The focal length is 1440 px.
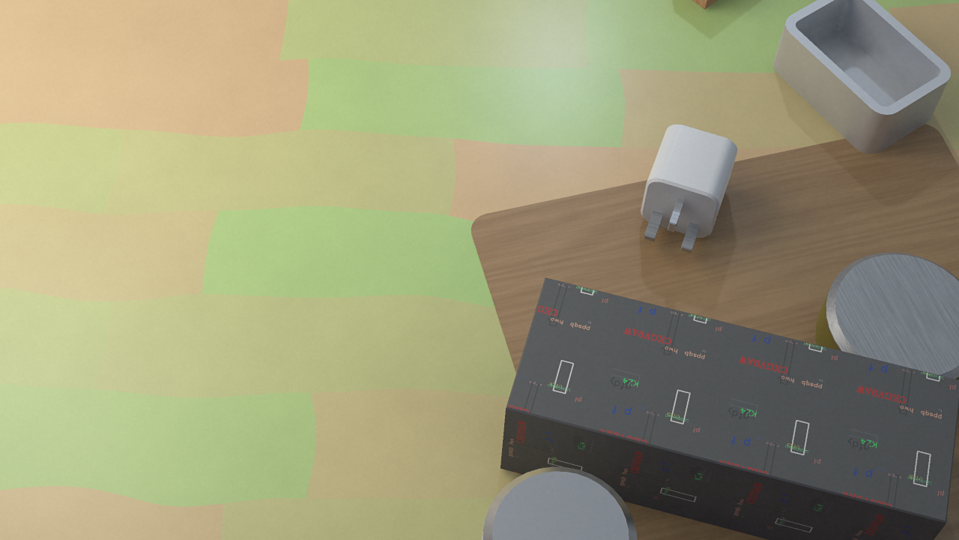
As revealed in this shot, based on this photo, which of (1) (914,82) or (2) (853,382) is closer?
(2) (853,382)

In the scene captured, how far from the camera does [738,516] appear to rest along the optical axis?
0.729 metres

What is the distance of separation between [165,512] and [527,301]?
0.229m

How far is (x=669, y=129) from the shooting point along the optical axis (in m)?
0.833

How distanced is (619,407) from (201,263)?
0.267m

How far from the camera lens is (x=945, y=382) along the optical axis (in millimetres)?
714

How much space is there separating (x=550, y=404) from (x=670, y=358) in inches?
2.61

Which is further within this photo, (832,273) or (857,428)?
(832,273)

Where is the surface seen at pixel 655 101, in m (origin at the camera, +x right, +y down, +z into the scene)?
(0.109, -0.105, 0.897)

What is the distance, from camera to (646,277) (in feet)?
2.711

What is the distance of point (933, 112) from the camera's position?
888mm

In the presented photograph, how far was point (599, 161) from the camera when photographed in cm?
87.1

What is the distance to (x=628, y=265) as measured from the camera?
2.725 ft

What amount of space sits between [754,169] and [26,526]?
1.511 ft

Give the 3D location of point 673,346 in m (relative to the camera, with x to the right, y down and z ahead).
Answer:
(0.097, 0.038, 0.721)

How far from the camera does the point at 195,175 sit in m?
0.858
